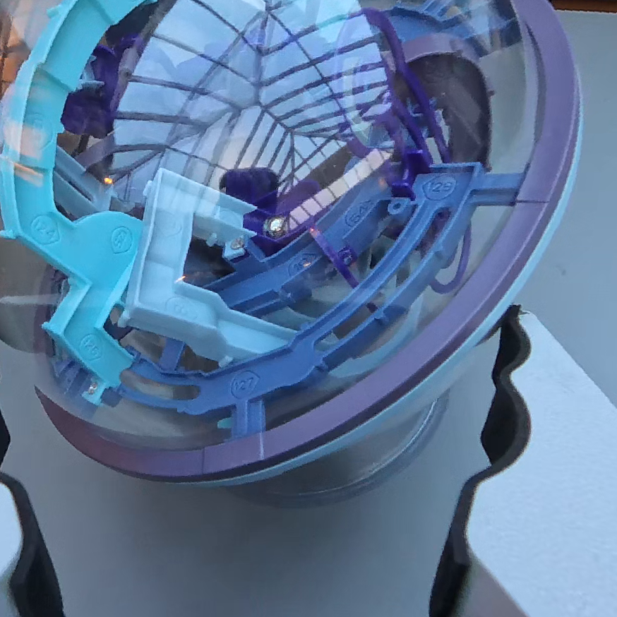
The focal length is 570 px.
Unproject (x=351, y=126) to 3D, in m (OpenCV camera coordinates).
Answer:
(0.007, -0.032, 0.105)

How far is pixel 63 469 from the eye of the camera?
0.730 ft

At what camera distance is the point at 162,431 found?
11.1 centimetres

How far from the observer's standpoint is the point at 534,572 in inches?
2.73

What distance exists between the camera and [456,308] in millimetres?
102

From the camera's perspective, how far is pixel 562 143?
0.114 meters

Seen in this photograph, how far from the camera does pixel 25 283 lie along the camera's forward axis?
0.106 m

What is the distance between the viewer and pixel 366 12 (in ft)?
0.349

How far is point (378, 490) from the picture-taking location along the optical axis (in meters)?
0.194

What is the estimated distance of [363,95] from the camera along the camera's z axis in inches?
4.18

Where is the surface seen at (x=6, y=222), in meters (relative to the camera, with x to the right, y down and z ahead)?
(-0.055, -0.015, 0.099)

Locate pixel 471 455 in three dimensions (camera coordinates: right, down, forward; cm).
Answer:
(5.4, 5.1, 19.7)
